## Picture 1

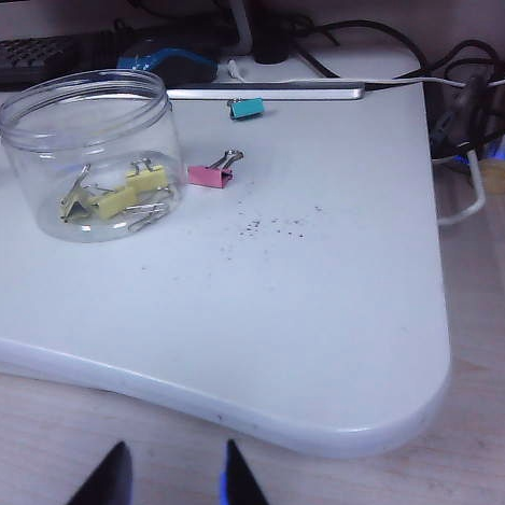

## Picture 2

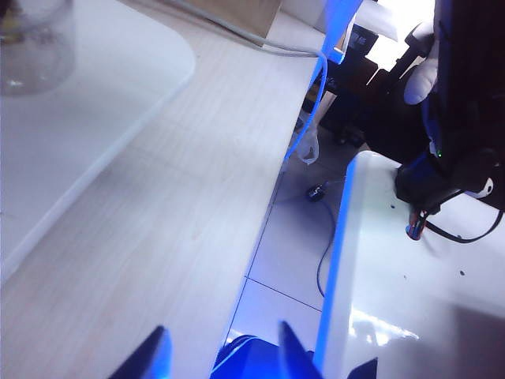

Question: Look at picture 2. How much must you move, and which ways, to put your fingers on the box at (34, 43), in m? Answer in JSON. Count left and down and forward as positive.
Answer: {"left_m": 0.186, "down_m": -0.040, "forward_m": 0.264}

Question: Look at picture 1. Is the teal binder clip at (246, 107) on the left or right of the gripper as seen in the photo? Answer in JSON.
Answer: {"answer": "right"}

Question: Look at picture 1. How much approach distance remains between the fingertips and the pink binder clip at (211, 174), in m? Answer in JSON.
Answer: {"answer_m": 0.238}

